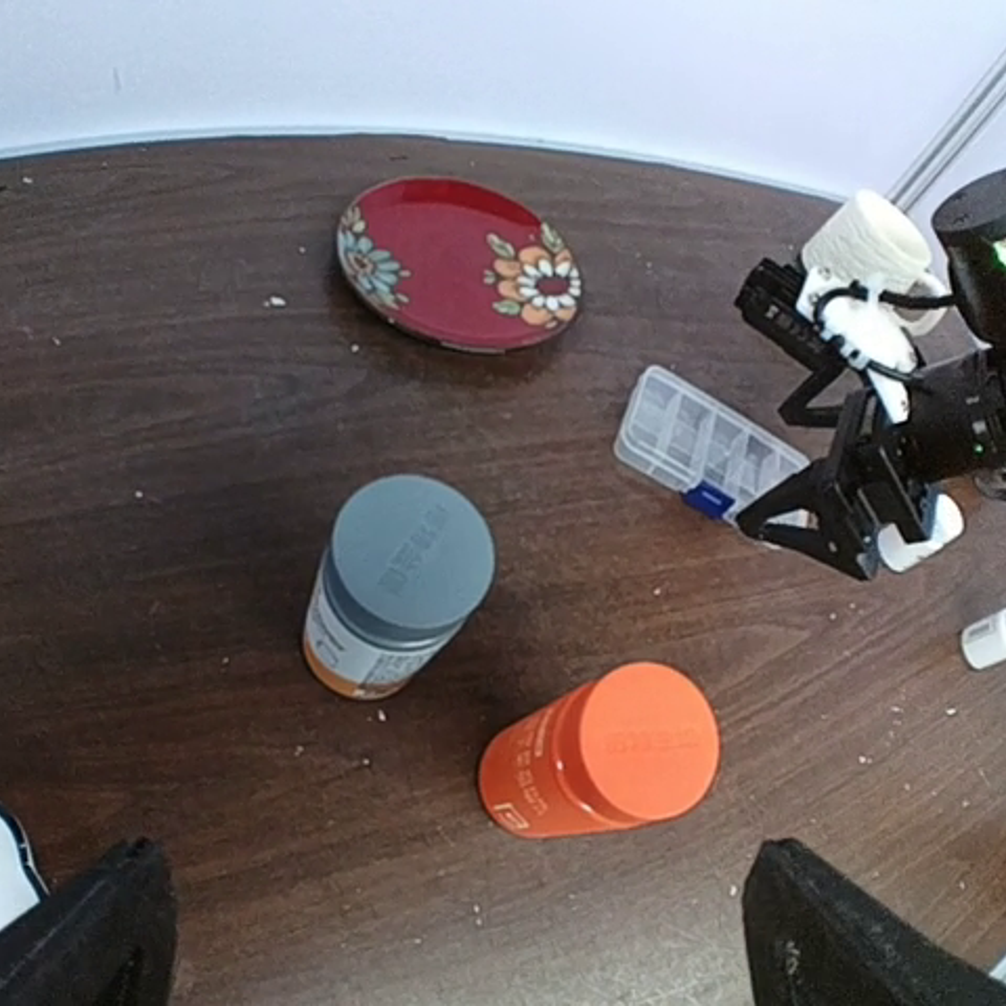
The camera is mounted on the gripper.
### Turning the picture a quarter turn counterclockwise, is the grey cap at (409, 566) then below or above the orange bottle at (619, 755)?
below

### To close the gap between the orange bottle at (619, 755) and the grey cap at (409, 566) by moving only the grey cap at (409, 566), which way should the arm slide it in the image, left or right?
right

